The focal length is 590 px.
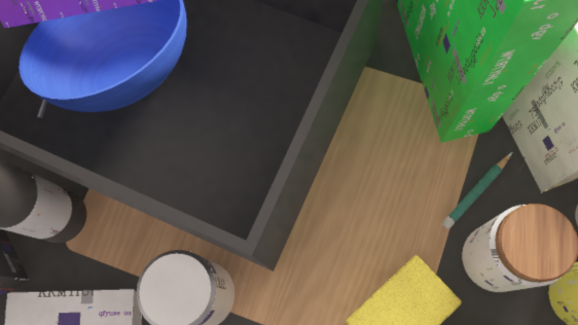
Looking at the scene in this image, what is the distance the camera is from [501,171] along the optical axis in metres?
0.643

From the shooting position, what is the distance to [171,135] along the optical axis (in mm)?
687

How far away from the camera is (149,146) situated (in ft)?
2.251

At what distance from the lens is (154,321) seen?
1.735 feet

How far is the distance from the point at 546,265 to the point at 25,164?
0.573m

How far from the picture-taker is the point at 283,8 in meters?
0.711

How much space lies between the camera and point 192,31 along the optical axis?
720mm

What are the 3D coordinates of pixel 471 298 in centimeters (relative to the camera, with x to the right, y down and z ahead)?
(19.2, 14.4, 61.8)

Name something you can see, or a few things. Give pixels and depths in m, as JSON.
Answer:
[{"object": "pen", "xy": [474, 193], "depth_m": 0.635}, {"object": "can", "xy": [184, 292], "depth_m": 0.533}, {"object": "bowl", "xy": [104, 55], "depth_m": 0.680}]

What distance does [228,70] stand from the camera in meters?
0.703

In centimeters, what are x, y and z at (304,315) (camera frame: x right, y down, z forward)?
(1.7, 16.3, 62.7)

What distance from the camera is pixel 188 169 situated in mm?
675
